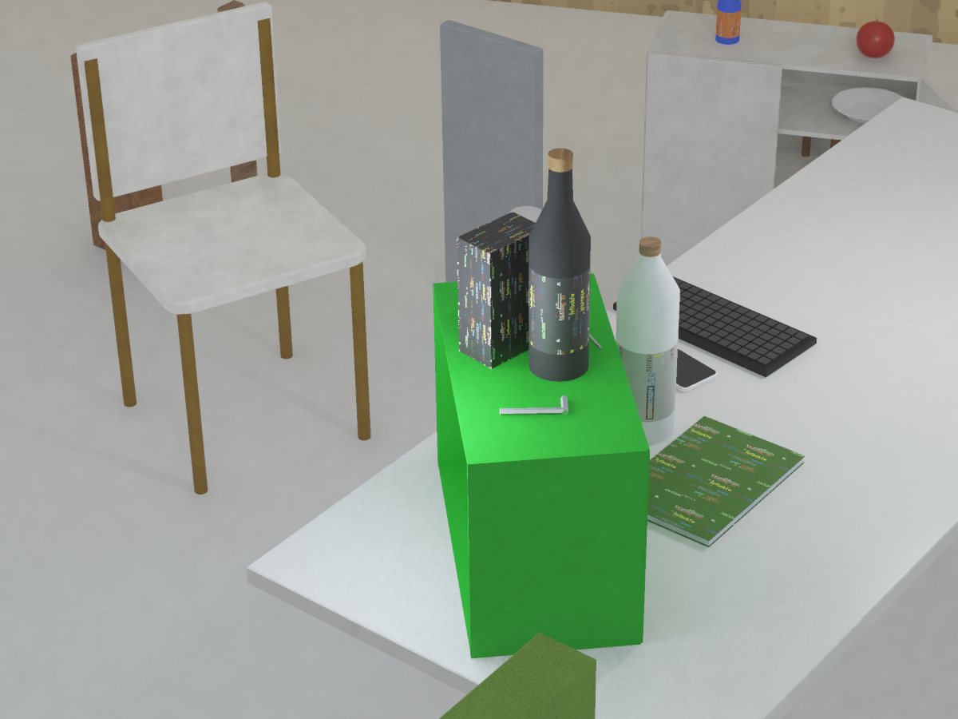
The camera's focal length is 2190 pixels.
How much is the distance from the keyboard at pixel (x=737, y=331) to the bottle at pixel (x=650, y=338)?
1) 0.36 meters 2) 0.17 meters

1)

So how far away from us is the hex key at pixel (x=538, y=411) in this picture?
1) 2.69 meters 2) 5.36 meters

1)

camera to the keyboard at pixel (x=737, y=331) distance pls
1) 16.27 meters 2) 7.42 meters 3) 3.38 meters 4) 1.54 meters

3)

